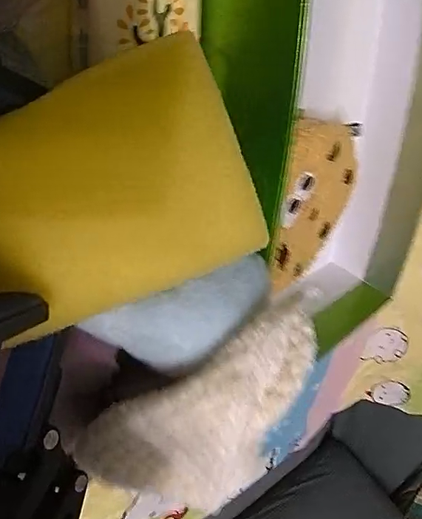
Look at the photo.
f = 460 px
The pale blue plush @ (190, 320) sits 6.1 inches from the camera.
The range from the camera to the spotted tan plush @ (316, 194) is 11.2 inches.
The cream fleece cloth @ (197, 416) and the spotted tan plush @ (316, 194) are 7.2 inches apart.
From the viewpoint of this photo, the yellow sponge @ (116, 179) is 4.2 inches away.
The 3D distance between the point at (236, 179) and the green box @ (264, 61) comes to 2.7 inches.
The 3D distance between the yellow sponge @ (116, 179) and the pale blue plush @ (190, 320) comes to 2.6 inches.
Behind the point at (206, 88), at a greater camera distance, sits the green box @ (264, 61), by 2.2 inches.
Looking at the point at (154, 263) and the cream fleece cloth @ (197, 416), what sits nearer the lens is the point at (154, 263).
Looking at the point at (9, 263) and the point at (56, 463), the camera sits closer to the point at (9, 263).
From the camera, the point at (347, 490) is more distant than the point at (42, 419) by 28.0 inches.
